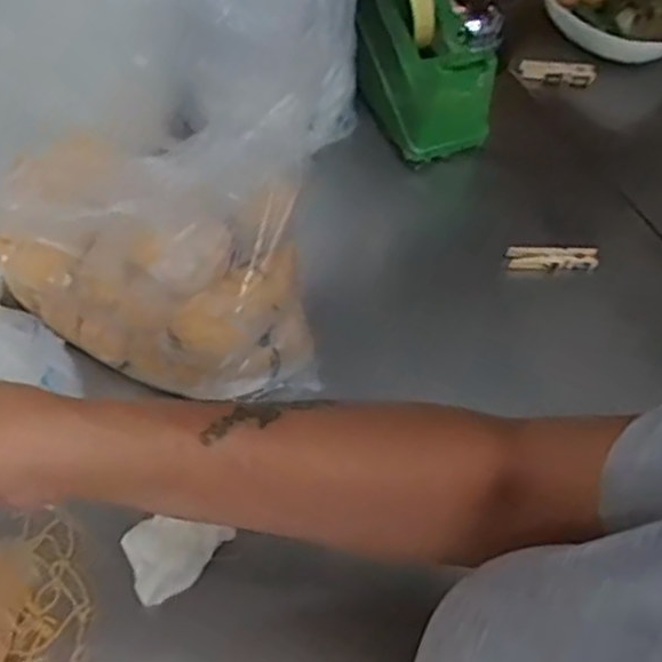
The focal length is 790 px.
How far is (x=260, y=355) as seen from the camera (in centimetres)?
52.6

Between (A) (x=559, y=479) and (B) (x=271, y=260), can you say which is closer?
(A) (x=559, y=479)

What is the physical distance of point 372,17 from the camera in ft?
2.233

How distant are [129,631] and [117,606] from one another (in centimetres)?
1.7

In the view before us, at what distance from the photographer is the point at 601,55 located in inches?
32.61

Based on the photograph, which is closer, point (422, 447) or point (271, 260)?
point (422, 447)

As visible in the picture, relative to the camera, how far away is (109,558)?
0.481 metres

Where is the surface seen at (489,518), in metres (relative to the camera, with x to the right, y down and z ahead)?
(0.072, 0.085, 0.356)

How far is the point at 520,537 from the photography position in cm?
35.6

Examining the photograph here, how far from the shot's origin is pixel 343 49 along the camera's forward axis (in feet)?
2.199

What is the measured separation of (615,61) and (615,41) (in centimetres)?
2.3

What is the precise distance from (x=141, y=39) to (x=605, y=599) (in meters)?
0.457

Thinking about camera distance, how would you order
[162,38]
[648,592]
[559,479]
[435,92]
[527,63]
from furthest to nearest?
[527,63] > [435,92] > [162,38] > [559,479] > [648,592]

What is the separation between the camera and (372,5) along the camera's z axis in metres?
0.678

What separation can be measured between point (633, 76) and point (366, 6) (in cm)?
32.6

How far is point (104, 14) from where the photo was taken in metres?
0.528

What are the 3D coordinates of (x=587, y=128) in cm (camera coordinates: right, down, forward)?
(27.7, -21.9, 87.7)

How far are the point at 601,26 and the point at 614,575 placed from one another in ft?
2.302

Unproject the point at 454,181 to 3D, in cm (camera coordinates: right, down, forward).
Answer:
(11.2, -13.5, 72.6)

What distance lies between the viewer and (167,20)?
527 millimetres

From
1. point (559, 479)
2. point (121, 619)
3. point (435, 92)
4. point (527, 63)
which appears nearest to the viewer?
point (559, 479)

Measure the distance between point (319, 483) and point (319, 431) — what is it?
0.023 meters

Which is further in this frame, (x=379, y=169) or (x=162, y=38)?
(x=379, y=169)
